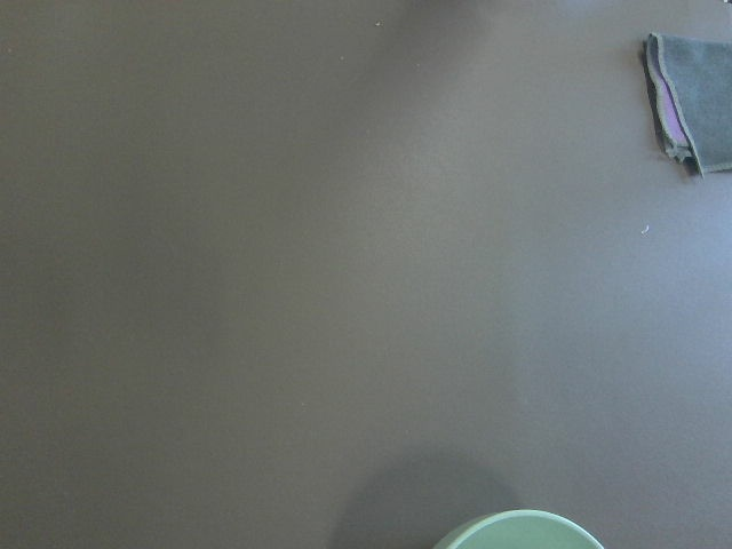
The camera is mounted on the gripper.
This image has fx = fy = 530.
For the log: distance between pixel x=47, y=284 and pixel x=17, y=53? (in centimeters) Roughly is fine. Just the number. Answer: 15
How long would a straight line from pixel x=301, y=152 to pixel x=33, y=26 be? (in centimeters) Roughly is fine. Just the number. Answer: 18
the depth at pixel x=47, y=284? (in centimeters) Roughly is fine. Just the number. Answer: 29
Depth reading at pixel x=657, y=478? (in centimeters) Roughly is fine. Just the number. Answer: 37
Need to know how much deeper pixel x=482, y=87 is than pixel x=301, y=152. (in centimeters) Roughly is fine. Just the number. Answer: 6
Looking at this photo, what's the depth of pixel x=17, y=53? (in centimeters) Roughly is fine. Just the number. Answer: 32
